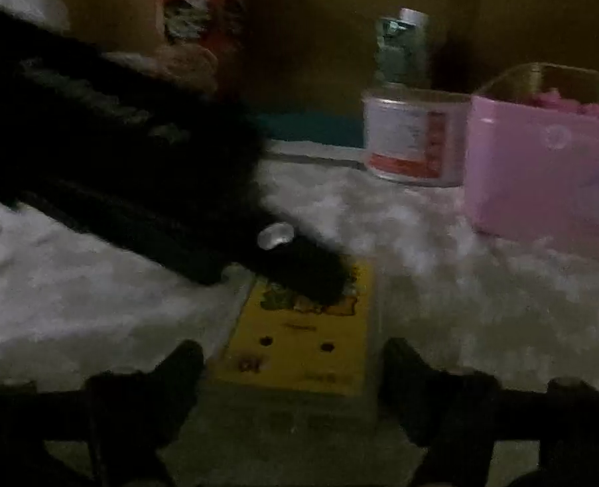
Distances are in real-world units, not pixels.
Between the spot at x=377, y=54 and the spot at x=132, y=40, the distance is 33.6 centimetres.
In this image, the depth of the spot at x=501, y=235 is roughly 22.8 centimetres.
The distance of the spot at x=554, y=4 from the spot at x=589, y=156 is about 36.5 centimetres.
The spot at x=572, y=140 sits 18.4 centimetres from the camera.
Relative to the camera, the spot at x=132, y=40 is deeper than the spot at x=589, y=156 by 41.2 centimetres.
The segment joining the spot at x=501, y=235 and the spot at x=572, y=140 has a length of 6.2 centimetres.
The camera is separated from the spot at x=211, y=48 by 48.7 centimetres.
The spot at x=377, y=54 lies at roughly 47.1 centimetres from the camera.
